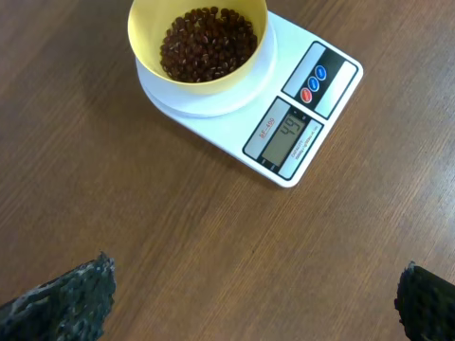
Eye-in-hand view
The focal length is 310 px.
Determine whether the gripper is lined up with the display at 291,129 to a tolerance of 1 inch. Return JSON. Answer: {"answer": false}
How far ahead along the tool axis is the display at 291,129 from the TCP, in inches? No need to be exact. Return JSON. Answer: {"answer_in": 9}
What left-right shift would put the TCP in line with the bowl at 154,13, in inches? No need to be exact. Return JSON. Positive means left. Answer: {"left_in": 4}
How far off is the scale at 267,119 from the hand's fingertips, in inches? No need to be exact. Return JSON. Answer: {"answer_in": 9}
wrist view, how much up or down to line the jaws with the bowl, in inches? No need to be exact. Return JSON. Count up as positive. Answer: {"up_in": 3}
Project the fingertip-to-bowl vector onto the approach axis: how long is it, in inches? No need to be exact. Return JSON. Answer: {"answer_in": 10}
